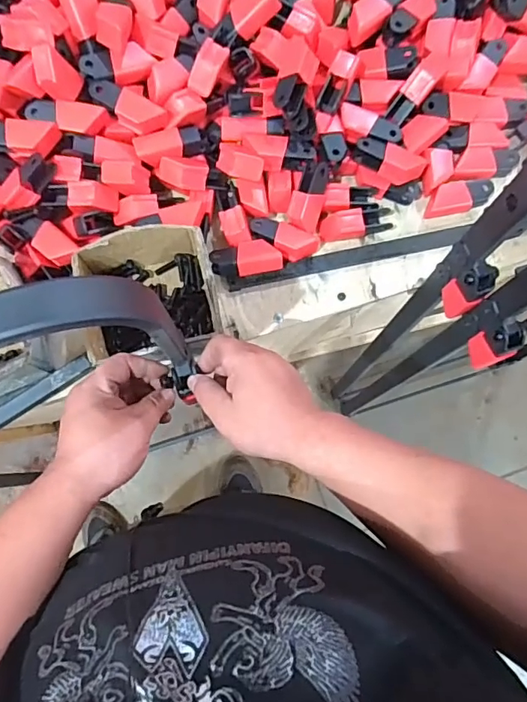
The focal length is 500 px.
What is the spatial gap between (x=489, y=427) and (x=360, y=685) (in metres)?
1.362

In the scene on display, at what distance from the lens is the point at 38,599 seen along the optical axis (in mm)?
348

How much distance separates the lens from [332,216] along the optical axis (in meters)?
0.636

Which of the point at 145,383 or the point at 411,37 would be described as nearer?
the point at 145,383

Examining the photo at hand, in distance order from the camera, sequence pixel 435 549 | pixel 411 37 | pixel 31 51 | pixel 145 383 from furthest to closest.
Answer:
pixel 411 37, pixel 31 51, pixel 145 383, pixel 435 549

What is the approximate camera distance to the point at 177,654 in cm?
25.1

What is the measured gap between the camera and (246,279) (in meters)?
0.618

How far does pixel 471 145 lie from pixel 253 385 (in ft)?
1.546

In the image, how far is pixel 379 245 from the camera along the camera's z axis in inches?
25.50

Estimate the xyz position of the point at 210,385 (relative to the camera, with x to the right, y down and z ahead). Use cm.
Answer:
(-4.7, 3.1, 44.1)

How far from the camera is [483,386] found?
1.464 m

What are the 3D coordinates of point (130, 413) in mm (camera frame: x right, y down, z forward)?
(-115, 54, 427)

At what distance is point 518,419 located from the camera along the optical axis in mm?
1430

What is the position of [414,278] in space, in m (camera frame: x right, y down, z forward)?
(0.192, -0.093, 0.647)

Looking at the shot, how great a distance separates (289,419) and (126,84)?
0.440 m

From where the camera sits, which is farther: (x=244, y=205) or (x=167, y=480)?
(x=167, y=480)

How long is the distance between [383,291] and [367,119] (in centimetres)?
20.8

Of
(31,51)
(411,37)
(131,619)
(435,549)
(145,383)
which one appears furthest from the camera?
(411,37)

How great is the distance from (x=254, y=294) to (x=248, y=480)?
793mm

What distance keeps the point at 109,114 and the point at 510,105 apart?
0.523 metres

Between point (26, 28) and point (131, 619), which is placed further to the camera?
point (26, 28)

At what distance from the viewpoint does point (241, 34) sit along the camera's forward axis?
0.607m

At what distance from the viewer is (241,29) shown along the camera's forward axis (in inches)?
23.83
